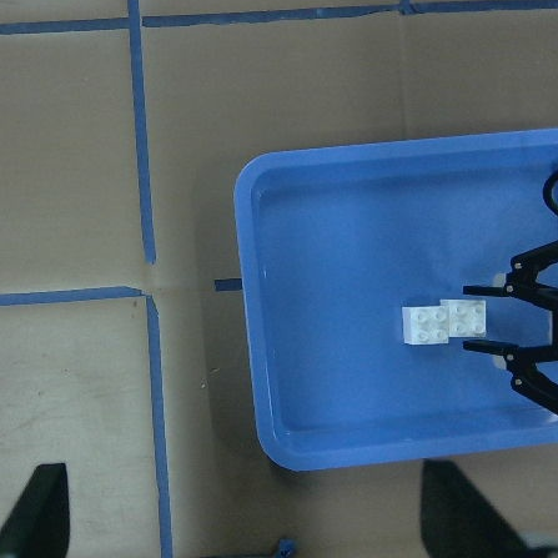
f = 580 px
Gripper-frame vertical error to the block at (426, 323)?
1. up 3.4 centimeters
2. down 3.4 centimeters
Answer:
2
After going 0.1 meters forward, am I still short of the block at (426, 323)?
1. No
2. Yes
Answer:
2
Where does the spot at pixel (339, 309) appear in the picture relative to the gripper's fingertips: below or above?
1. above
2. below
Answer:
1
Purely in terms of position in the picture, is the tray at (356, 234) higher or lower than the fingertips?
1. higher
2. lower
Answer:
1
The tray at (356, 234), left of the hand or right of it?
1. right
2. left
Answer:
1
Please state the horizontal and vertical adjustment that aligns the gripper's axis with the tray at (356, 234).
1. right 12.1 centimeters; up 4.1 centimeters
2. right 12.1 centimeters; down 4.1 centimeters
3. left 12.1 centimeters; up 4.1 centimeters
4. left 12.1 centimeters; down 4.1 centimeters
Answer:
1
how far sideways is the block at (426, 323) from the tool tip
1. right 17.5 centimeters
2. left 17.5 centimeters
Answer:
1
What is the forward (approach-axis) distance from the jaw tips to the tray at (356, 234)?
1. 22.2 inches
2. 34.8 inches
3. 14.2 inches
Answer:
3
